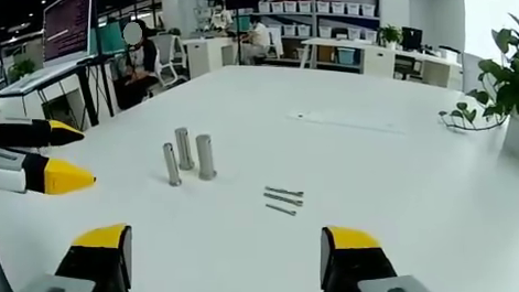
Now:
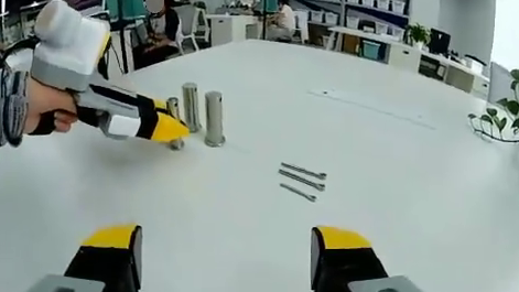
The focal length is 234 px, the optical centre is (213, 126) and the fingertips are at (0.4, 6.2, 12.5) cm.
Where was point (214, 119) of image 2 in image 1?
[205, 157]
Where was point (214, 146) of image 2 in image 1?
[207, 179]
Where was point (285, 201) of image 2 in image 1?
[271, 219]
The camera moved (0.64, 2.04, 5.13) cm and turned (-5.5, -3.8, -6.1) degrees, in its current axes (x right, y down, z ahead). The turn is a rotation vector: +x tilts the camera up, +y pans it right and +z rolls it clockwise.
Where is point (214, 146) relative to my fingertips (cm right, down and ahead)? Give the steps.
In image 1: (207, 179)
Lens distortion: too large to triangulate
Estimated depth ≈ 28.5 cm
Right of the camera = (x - centre x) × depth / focal length = (214 - 213) × 28.5 / 234 = 0.1 cm
Down from the camera = (y - centre y) × depth / focal length = (146 - 126) × 28.5 / 234 = 2.4 cm
From the fingertips = (right, down, depth) - fingertips = (0.1, 2.4, 28.5) - (0.4, 6.2, 12.5) = (-0.3, -3.8, 16.0) cm
Is that point where the fingertips would close? no
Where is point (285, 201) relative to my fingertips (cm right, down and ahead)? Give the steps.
In image 1: (271, 219)
Lens distortion: small
With the camera's turn undone = (271, 219) rotated by (5.5, 3.8, 6.1) degrees = (277, 202)
Parallax in x = 277 - 285 = -8 px, too small to triangulate
Estimated depth ≈ 20.2 cm
Right of the camera ≈ 6.7 cm
Down from the camera ≈ 6.9 cm
From the fingertips = (right, down, depth) - fingertips = (6.7, 6.9, 20.2) - (0.4, 6.2, 12.5) = (6.3, 0.7, 7.7) cm
Is that point where the fingertips would close? no
